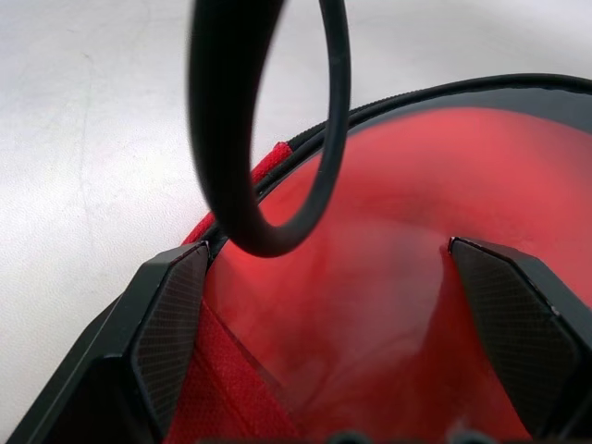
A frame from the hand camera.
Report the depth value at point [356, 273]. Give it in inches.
Roughly 3.9 inches from the viewpoint.
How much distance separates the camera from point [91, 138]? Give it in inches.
The depth is 5.5 inches.
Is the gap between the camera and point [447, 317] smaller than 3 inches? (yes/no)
no
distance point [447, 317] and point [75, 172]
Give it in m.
Somewhere around 0.131 meters.
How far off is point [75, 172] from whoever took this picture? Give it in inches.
Point [75, 172] sits about 5.2 inches away.
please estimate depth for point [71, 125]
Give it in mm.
Approximately 143 millimeters.
